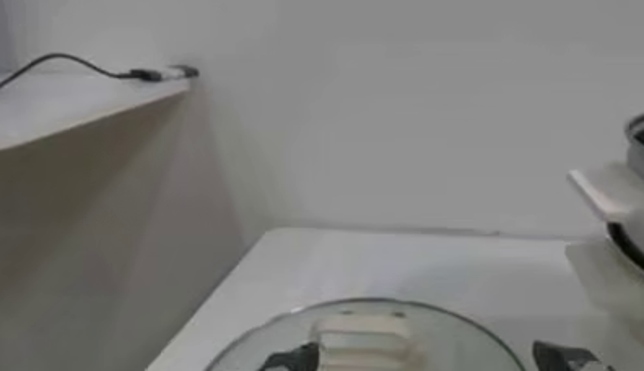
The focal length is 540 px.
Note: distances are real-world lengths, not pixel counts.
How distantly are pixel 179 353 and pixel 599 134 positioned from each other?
0.55m

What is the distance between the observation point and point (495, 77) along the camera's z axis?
0.67 metres

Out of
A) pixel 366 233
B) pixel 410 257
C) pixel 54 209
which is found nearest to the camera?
pixel 410 257

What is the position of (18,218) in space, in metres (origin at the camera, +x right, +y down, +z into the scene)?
(-0.488, 0.057, 0.940)

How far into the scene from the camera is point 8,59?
0.86 meters

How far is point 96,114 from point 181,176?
264 millimetres

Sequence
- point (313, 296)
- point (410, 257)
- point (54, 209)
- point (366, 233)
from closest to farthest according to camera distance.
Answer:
point (313, 296)
point (410, 257)
point (366, 233)
point (54, 209)

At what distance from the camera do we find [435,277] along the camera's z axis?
2.047ft

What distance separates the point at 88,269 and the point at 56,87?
0.36 m

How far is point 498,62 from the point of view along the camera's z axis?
2.182 ft

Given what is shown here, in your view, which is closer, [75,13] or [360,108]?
[360,108]

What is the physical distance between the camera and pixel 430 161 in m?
0.72

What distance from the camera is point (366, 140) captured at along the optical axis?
0.74 meters

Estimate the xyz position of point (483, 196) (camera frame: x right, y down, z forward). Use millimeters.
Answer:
(222, 14, 716)

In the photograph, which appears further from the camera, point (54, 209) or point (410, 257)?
point (54, 209)

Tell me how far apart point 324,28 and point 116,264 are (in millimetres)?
513

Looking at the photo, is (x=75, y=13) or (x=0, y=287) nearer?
(x=75, y=13)

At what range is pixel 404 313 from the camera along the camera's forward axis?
54.0 cm

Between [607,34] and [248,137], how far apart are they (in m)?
0.49

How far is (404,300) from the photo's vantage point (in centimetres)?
57.2

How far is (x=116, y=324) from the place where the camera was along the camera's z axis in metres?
0.95

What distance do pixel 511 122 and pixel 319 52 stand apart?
26.8cm

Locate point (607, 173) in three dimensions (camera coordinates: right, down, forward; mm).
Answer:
(197, -9, 349)
